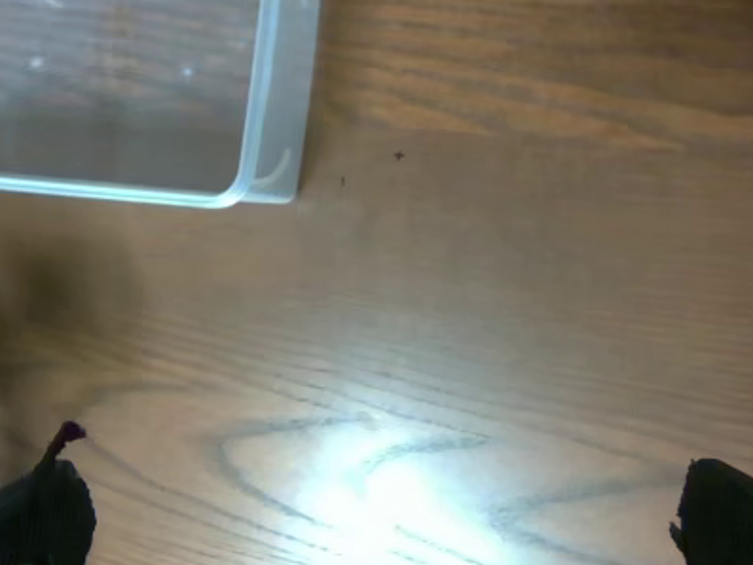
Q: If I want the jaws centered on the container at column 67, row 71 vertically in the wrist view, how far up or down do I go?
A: Up by 1.2 inches
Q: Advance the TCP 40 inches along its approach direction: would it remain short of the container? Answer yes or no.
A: No
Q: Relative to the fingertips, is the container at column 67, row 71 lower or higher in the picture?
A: Higher
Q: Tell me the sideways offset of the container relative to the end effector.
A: Left by 8.7 inches
